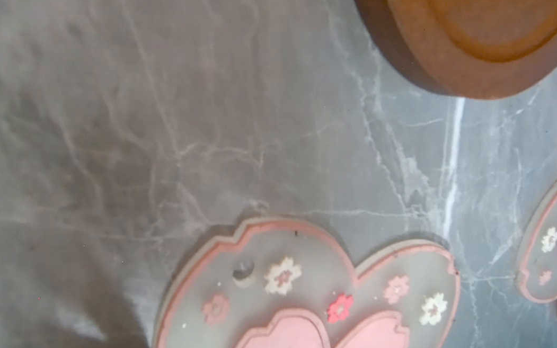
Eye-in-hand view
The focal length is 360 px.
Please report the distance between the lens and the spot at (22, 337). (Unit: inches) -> Somewhere near 3.0 in.
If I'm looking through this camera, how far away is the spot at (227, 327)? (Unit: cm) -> The camera is 10.2 cm from the spot at (227, 327).
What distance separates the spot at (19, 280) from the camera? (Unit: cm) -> It's roughly 7.3 cm from the lens.
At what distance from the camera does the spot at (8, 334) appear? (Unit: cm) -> The spot at (8, 334) sits about 7.5 cm away.
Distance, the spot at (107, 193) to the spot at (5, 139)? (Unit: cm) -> Approximately 2.1 cm.
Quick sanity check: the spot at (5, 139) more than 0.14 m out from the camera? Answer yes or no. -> No.
